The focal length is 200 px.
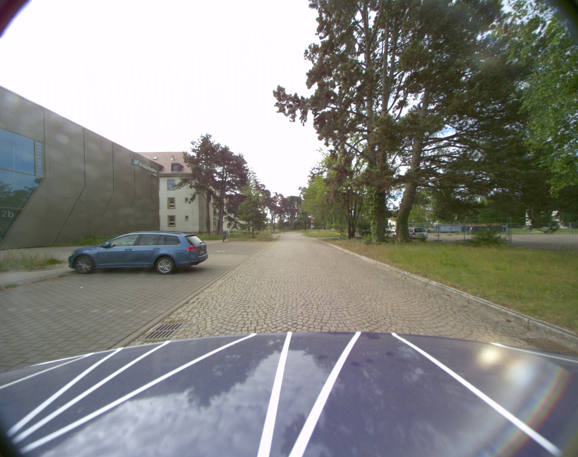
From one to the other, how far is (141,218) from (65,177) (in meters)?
8.36

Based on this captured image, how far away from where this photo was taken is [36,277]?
6845mm

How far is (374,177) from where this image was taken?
838 centimetres

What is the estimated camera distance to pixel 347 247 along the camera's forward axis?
15479 millimetres

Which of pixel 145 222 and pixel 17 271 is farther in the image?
pixel 145 222

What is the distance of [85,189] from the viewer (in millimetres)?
17092

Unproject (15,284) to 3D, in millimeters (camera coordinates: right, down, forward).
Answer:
(-8124, 1585, 6012)

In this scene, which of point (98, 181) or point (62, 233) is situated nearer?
point (62, 233)

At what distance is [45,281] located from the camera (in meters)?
6.38

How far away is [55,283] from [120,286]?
84.4 inches

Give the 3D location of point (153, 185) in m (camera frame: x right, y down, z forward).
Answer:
(-17.24, -5.75, 25.71)

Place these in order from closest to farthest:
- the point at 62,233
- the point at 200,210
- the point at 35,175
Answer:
the point at 35,175
the point at 62,233
the point at 200,210

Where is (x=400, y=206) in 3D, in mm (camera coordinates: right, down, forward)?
(9388, -2053, 17323)

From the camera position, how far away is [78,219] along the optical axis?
16570mm

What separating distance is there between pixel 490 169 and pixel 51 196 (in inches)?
1065

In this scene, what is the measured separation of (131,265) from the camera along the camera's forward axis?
22.5ft

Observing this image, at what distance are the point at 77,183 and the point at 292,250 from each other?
1833 cm

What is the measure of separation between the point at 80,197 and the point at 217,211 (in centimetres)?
3186

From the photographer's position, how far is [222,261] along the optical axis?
10.7m

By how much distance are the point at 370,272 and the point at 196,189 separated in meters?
30.3

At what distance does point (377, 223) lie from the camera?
44.9ft

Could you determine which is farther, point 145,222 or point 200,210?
point 200,210

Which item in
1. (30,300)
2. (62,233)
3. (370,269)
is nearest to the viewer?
(30,300)
